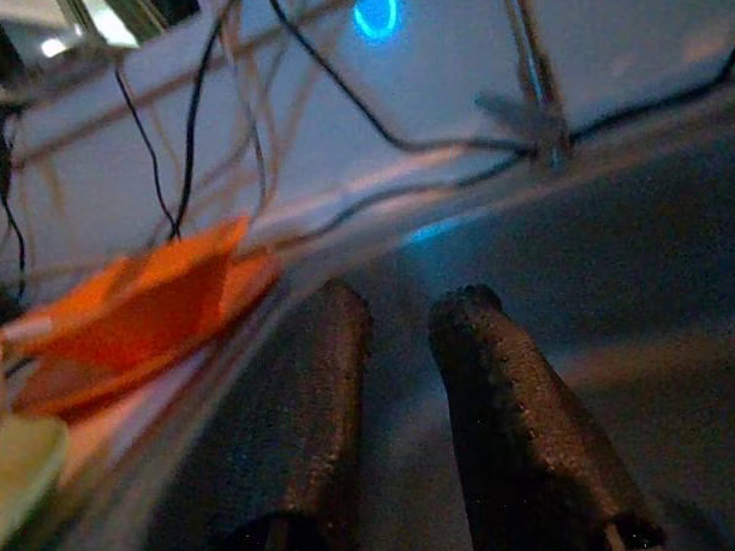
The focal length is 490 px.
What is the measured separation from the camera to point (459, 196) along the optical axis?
0.427 m

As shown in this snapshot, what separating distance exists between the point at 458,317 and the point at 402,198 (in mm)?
390

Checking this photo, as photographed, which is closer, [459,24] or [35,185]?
[459,24]

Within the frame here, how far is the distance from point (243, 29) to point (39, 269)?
0.397 m

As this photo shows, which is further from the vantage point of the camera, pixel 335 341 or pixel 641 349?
pixel 641 349

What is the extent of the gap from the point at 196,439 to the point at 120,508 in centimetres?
4.8

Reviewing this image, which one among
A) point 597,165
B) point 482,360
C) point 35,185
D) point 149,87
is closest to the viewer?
point 482,360

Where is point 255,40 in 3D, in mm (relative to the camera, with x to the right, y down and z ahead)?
(-102, -213, 426)

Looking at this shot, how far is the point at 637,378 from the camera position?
0.369 metres

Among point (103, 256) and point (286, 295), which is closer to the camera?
point (286, 295)

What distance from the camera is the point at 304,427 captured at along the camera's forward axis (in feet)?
0.201

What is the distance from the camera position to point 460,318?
86 millimetres

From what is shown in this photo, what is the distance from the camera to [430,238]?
0.392 meters

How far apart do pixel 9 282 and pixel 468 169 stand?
580 mm

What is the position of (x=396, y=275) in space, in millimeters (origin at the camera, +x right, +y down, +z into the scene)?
(24, 0, 397)

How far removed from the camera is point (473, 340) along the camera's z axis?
7.9 centimetres

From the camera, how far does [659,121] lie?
386 mm

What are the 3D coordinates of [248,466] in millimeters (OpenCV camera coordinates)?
(-15, 23, 59)

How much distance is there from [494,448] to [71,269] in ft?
2.066

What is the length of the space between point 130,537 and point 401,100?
383mm

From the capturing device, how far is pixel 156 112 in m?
0.473

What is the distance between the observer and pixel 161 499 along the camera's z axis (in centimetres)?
19.8

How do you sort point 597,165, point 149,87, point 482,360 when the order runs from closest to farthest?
1. point 482,360
2. point 597,165
3. point 149,87
